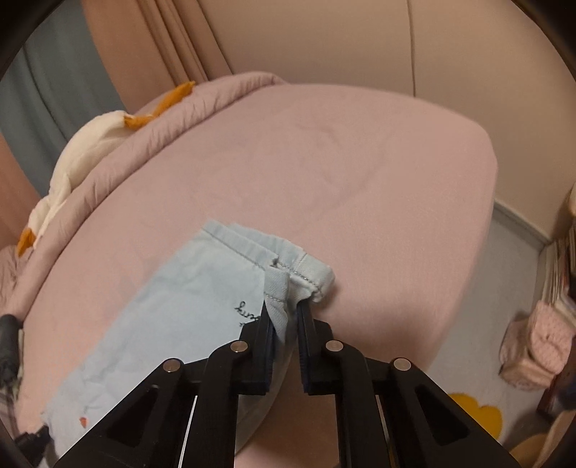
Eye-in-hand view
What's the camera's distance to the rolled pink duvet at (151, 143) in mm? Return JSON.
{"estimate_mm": 483}
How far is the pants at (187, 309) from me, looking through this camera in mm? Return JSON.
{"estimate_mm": 160}
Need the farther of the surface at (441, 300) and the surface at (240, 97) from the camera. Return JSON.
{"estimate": "surface at (240, 97)"}
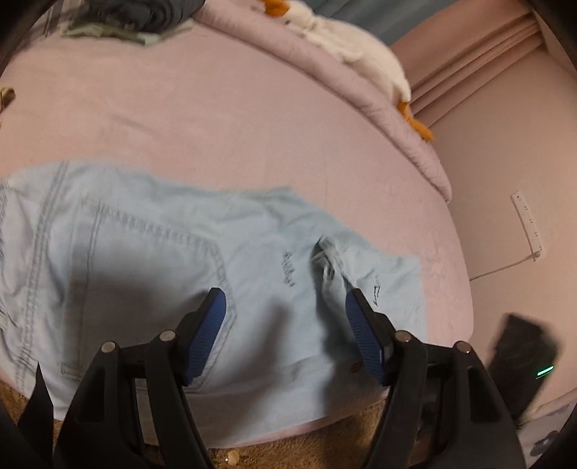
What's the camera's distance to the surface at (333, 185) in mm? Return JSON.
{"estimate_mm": 301}
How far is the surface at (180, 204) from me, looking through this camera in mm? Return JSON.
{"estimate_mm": 151}
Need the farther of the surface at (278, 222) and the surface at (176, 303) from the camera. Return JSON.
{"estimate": "surface at (278, 222)"}
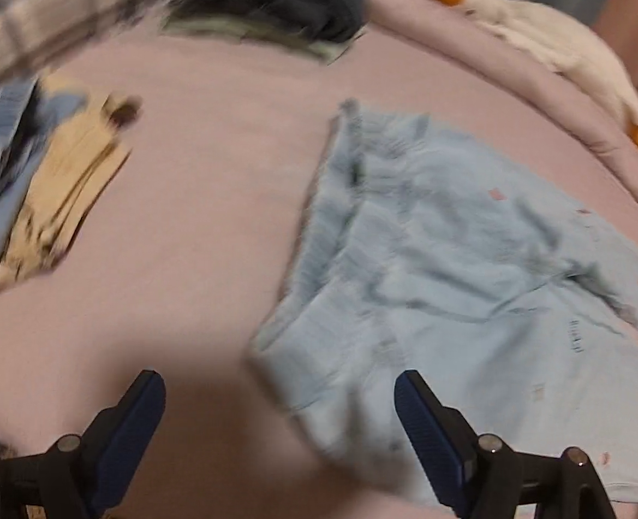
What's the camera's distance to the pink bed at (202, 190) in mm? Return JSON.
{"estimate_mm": 207}
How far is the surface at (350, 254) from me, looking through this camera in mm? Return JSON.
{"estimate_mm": 185}
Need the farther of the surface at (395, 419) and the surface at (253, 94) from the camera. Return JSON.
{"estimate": "surface at (253, 94)"}
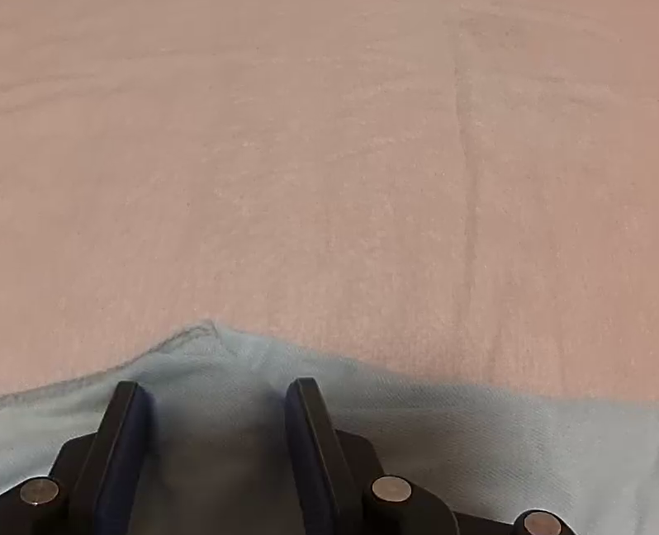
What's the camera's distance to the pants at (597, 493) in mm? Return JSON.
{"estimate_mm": 102}
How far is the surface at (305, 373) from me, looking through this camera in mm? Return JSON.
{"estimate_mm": 119}
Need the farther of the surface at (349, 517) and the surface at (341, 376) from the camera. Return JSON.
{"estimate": "surface at (341, 376)"}
